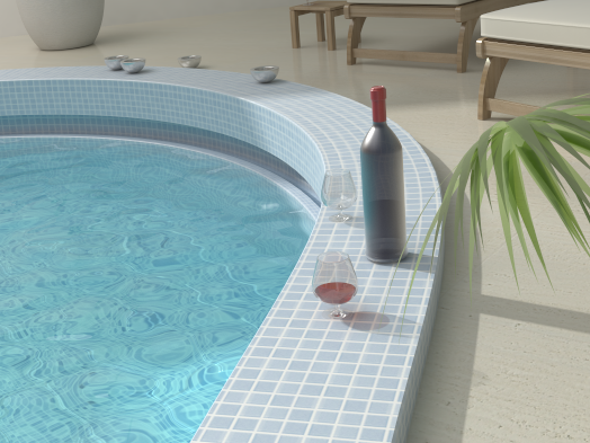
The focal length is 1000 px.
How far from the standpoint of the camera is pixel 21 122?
18.5 feet

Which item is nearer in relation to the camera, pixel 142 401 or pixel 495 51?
pixel 142 401

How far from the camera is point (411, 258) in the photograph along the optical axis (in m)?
2.53

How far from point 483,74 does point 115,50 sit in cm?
333

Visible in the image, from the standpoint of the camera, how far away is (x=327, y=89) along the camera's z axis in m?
4.92

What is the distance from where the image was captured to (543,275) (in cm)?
259

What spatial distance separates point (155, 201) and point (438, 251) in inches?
76.6

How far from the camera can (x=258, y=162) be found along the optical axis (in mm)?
4708

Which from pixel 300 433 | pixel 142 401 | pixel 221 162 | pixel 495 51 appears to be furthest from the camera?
pixel 221 162

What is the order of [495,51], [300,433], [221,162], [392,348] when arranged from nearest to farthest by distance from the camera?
[300,433] < [392,348] < [495,51] < [221,162]

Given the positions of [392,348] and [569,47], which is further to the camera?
[569,47]

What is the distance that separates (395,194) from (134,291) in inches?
47.5

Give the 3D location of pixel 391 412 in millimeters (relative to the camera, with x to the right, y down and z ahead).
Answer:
(171, 340, 1844)

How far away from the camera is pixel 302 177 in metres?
4.33

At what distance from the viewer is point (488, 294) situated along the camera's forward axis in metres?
2.50

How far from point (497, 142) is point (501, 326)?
52.4 inches

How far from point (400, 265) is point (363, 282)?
0.13 m

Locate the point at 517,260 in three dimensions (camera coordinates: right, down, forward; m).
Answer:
(0.58, 0.10, 2.69)

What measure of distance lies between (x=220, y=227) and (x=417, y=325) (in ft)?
5.91

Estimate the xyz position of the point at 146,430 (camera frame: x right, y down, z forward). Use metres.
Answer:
(-0.37, 0.51, 2.49)

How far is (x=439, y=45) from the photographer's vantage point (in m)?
5.85

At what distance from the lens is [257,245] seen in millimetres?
3664

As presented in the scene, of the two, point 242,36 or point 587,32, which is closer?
point 587,32
